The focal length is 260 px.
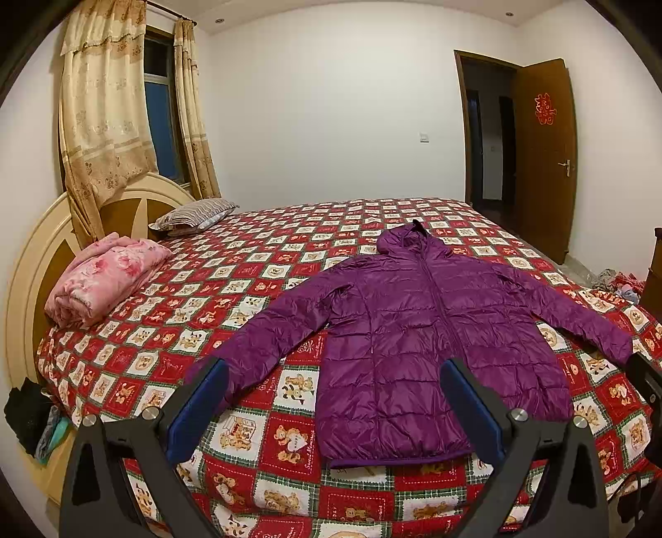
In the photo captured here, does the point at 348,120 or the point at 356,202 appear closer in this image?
the point at 356,202

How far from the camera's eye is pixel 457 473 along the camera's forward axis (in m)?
0.23

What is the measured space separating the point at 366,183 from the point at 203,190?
148.4 centimetres

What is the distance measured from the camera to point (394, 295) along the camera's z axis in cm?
53.2

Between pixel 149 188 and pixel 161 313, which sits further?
pixel 149 188

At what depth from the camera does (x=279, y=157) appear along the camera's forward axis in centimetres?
219.3

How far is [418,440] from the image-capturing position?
0.26m

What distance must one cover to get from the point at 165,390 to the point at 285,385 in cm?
22.5

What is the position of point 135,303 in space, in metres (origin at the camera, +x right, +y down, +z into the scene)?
(-0.659, 0.062, 0.658)

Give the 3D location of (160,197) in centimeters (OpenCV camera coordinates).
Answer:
(-117.1, -59.5, 136.0)

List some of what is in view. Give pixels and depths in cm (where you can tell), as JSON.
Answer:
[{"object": "striped pillow", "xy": [195, 215], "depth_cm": 132.6}, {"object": "folded pink floral quilt", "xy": [104, 282]}, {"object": "bed", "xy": [290, 501], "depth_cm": 22.3}]

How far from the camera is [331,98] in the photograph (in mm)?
1899

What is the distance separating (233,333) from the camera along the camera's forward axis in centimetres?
49.9

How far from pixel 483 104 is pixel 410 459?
473.2 centimetres

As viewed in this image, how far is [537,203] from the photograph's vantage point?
76.42 inches

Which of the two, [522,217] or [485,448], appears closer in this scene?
[485,448]

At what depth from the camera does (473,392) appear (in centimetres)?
8.0

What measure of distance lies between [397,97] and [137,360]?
2.62 meters
